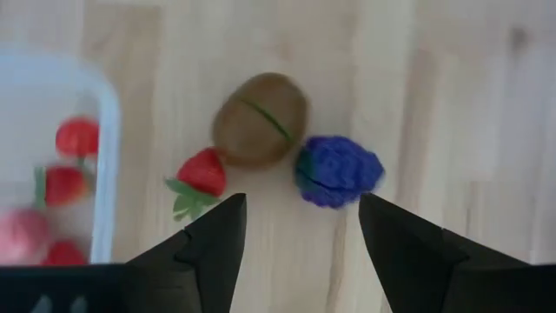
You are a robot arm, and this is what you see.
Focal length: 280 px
Operator: Suppose you drive the end effector forward by 40 mm. Would you still come up short of the tupperware at (x=107, y=165)? True or false?
Robot: true
Operator: State whether the tupperware at (x=107, y=165) appears left or right of the gripper.
Robot: left
